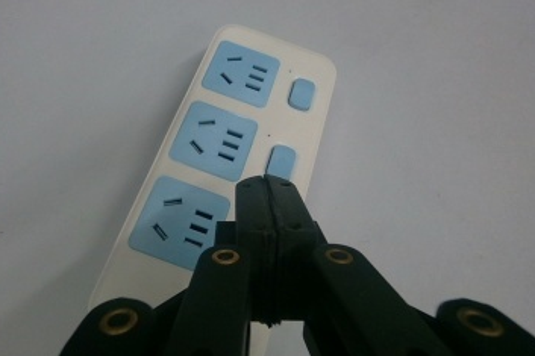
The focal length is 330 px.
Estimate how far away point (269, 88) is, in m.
0.169
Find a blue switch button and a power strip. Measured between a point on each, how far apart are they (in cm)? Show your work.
Blue switch button: at (281, 161), depth ≈ 15.5 cm
Power strip: at (214, 152), depth ≈ 15.2 cm
Difference across the image ≈ 3.1 cm
Depth difference = 15.5 − 15.2 = 0.3 cm
Total distance = √(difference across the image² + depth difference²) = √(3.1² + 0.3²) = 3.1 cm
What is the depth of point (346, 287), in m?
0.061
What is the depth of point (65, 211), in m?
0.164
